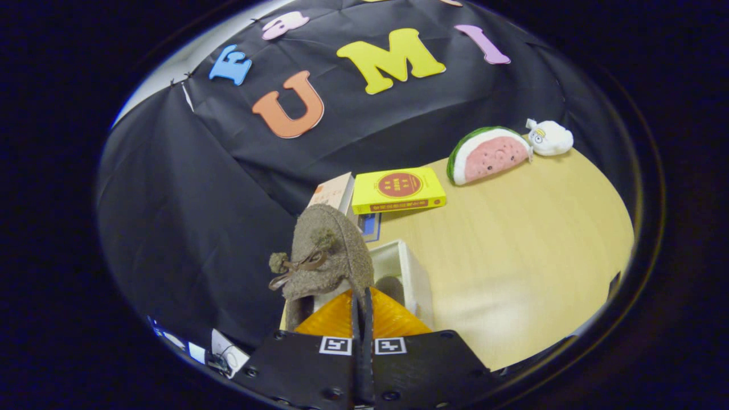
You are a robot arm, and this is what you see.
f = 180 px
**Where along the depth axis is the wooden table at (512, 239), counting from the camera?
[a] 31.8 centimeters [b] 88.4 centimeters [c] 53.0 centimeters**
a

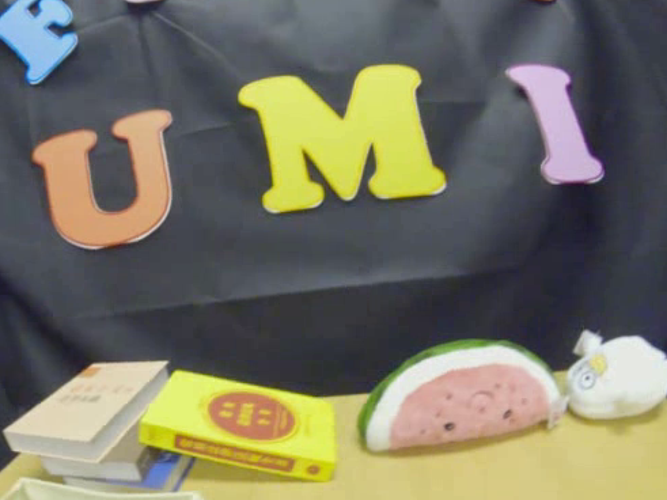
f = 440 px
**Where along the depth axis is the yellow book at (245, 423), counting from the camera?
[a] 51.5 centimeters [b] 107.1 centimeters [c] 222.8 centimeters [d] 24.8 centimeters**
a

